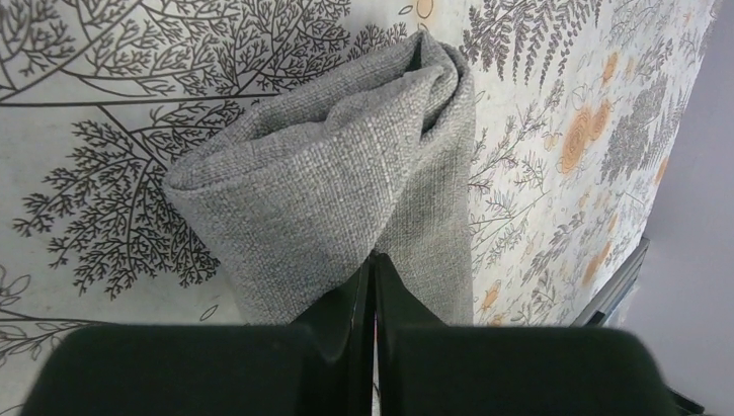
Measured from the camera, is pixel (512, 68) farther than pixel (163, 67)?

Yes

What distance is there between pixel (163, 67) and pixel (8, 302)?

0.055 meters

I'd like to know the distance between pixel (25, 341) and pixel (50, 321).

0.005 meters

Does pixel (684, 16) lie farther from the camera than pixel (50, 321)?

Yes

